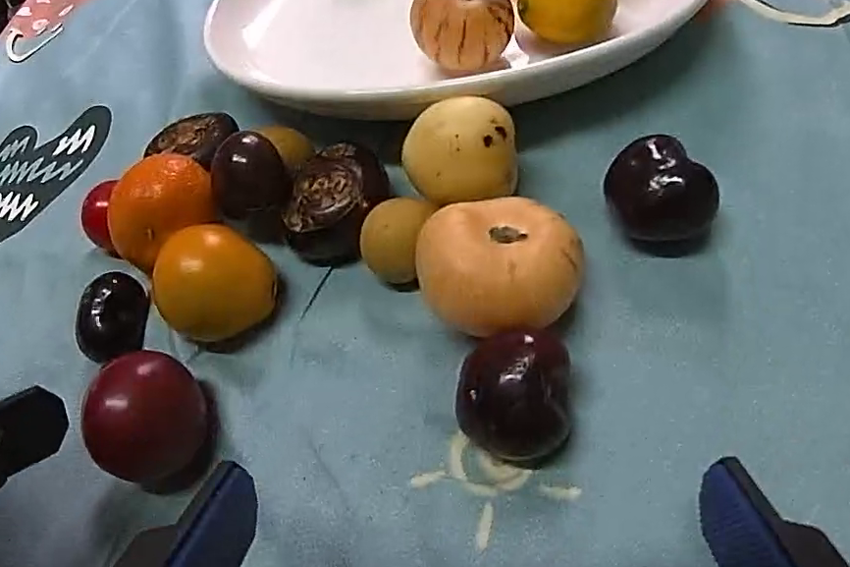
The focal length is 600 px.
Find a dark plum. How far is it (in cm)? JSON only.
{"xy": [515, 394], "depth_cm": 14.1}
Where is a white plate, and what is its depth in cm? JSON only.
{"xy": [304, 35], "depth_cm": 27.9}
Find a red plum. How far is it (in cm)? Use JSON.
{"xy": [144, 414], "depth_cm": 14.3}
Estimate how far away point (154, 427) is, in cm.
14.4
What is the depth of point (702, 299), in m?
0.17
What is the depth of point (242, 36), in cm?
26.7
